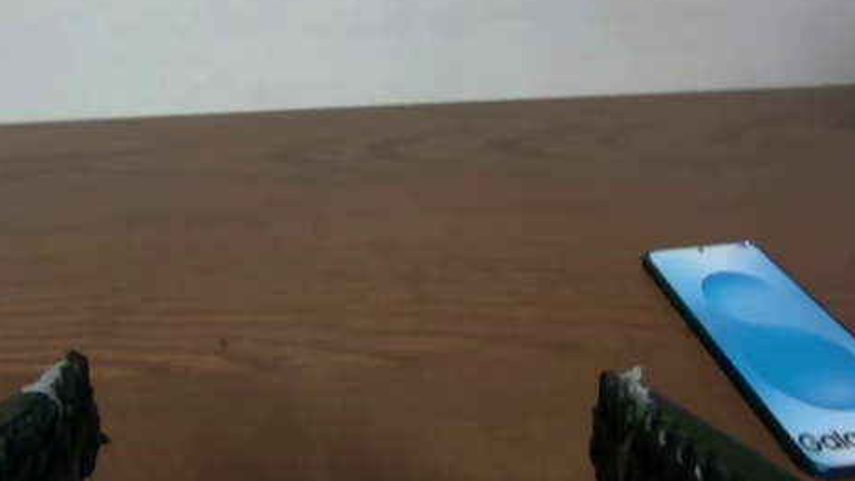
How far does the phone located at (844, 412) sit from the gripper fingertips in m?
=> 0.298 m
